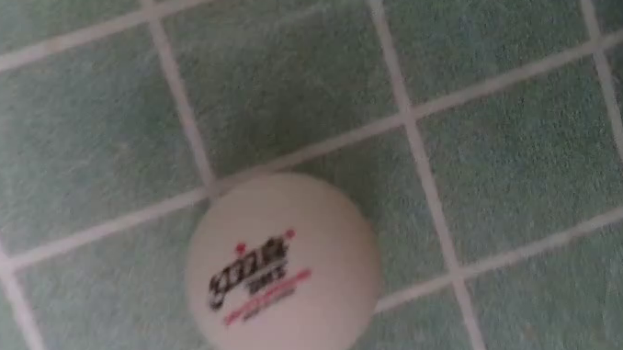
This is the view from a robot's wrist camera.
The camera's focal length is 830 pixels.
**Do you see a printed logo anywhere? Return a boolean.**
true

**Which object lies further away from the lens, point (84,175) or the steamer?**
no steamer in view

